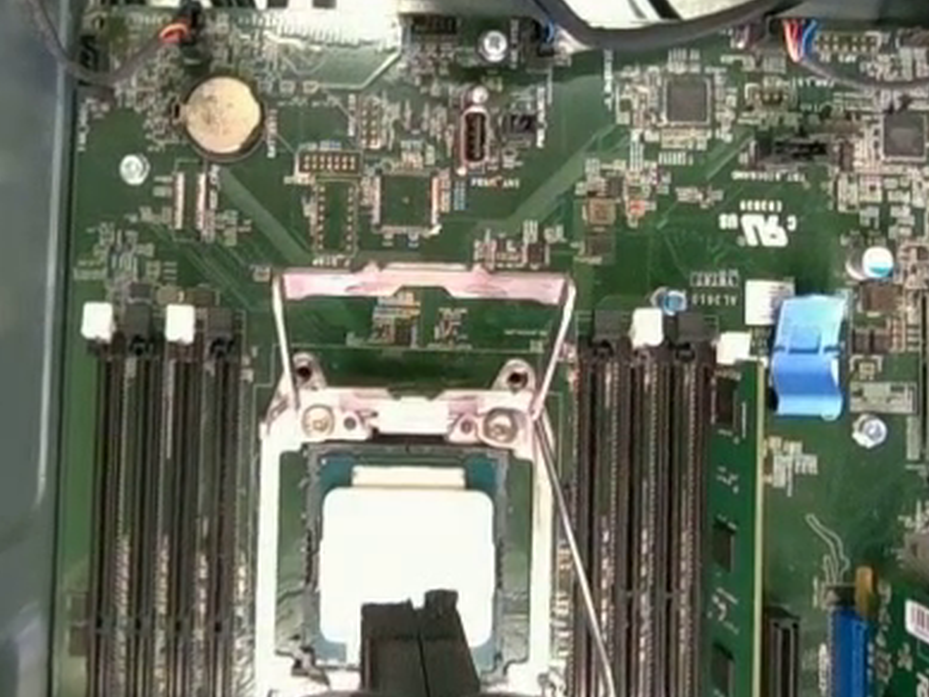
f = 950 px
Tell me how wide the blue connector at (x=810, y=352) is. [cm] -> 1.8 cm
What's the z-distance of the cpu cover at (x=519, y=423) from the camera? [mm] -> 241 mm
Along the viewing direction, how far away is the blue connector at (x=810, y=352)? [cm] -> 24.3 cm
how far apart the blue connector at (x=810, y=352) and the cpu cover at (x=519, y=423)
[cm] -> 7.8 cm
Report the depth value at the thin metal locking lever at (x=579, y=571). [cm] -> 23.5 cm
